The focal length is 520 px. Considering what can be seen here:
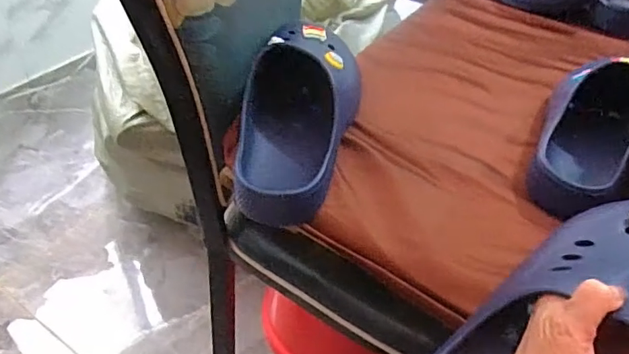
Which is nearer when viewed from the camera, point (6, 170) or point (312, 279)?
point (312, 279)

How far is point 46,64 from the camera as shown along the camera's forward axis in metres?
1.736

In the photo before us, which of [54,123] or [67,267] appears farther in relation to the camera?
[54,123]

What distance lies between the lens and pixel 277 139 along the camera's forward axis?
0.543 meters

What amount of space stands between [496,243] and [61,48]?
169.7 cm

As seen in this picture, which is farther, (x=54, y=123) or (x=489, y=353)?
(x=54, y=123)

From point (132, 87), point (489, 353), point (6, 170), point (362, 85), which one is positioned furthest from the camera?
point (6, 170)

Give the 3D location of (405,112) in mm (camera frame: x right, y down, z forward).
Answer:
(109, -78, 625)

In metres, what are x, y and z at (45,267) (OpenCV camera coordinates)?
(-0.593, 0.200, 1.151)

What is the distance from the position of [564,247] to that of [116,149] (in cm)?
93.0

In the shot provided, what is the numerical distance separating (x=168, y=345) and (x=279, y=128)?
0.631 m

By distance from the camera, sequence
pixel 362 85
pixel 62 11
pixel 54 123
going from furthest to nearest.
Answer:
pixel 62 11 > pixel 54 123 > pixel 362 85

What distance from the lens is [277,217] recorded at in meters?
0.486

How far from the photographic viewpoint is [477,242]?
1.554 feet

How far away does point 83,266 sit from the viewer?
1.144 metres

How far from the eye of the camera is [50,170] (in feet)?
4.572

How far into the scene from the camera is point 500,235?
478 mm

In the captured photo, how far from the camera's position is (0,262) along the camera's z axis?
1.149m

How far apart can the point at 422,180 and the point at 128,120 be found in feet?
2.230

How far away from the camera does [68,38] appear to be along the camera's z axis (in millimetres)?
1748

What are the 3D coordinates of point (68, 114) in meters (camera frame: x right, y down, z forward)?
(-0.735, -0.186, 1.559)

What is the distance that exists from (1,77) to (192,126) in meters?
1.381

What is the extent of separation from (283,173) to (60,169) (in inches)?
43.72
